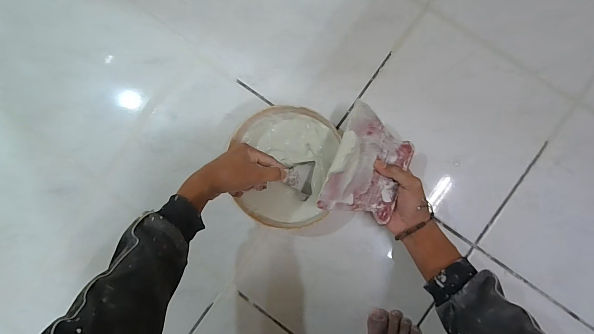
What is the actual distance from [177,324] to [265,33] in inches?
21.52

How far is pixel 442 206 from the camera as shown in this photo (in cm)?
52.3

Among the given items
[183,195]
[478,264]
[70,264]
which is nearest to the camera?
[183,195]

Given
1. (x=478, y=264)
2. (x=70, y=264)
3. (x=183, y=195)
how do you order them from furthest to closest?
1. (x=70, y=264)
2. (x=478, y=264)
3. (x=183, y=195)

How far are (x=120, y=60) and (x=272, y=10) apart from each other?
0.308m

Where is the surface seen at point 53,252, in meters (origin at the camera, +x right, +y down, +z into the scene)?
(-0.453, 0.159, 0.575)

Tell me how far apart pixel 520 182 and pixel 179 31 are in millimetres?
663

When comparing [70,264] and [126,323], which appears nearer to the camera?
[126,323]

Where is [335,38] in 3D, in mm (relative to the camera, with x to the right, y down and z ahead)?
(70, -231, 556)

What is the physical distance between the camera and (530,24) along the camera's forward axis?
0.533 meters

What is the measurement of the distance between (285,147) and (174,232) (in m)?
0.247

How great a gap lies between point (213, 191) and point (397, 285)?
343 millimetres

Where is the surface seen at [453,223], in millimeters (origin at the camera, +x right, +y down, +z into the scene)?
(263, 95, 517)

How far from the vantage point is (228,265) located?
545 mm

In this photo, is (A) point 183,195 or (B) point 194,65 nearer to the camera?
(A) point 183,195

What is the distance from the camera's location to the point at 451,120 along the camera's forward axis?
53.4 cm

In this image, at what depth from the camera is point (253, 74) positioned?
1.857ft

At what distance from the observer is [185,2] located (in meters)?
0.584

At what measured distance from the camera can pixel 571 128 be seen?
0.507 m

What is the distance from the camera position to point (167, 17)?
588mm

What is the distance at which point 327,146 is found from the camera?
0.522 m

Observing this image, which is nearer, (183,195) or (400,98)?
(183,195)

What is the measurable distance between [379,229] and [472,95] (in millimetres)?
280
